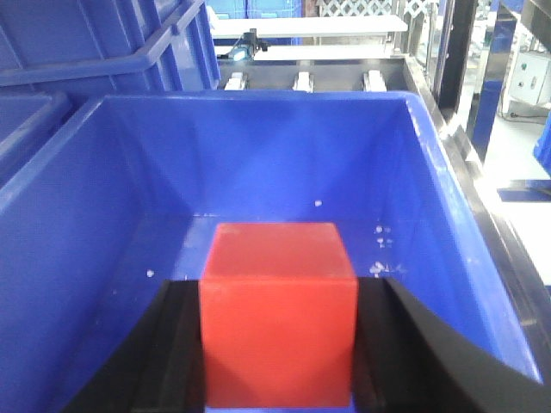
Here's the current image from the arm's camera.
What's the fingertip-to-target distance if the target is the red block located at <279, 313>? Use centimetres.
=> 2.3 cm in a straight line.
